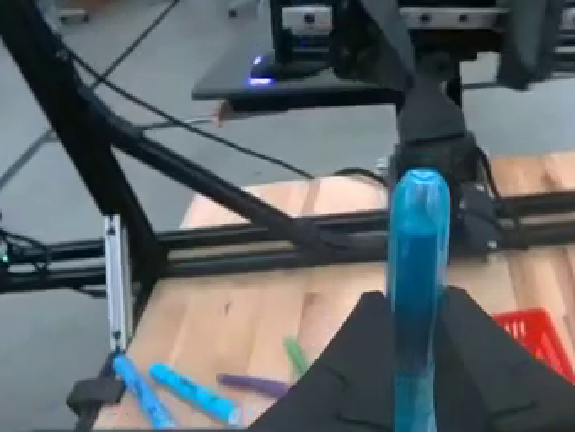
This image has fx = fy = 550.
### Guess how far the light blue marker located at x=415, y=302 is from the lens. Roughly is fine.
It's about 10 centimeters away.

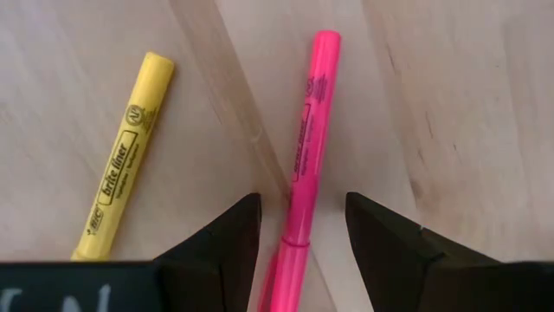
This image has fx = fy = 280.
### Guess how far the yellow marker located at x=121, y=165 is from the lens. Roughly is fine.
It's about 9 centimeters away.

